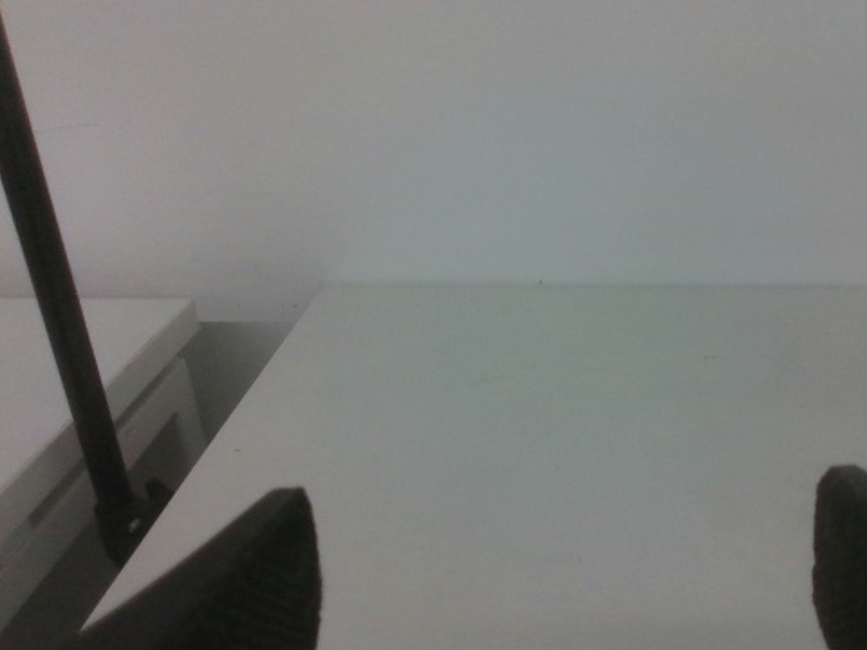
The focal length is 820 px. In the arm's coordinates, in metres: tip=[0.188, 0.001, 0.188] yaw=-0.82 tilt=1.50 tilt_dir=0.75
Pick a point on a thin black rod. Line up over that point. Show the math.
Thin black rod: pixel (51, 287)
Going straight down, the gripper lands: below the image
Offset right in the image ≈ -0.250 m
Offset up in the image ≈ 0.285 m
Image right, in the arm's axes = (cos(yaw), sin(yaw)) = (cos(-0.82), sin(-0.82)) = (0.682, -0.731)
Image up, in the arm's axes = (-sin(yaw), cos(yaw)) = (0.731, 0.682)
Move = offset right · image right + offset up · image up = -0.250 · (0.682, -0.731) + 0.285 · (0.731, 0.682) = (0.038, 0.377) m
Target = tip + move = (0.188, 0.001) + (0.038, 0.377) = (0.226, 0.378) m
Distance to move = √(0.038² + 0.377²) = 0.379 m
Lined up before the move (within 0.02 m)? 0.379 ≥ 0.02, so no
